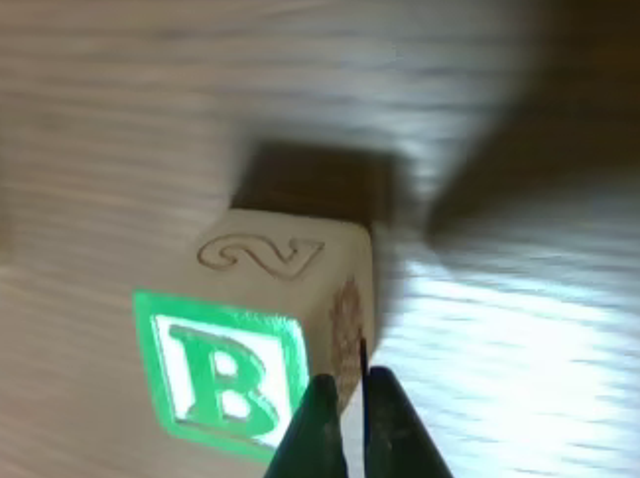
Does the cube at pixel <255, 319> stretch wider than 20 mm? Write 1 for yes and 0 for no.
1
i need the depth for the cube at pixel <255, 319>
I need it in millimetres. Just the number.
95
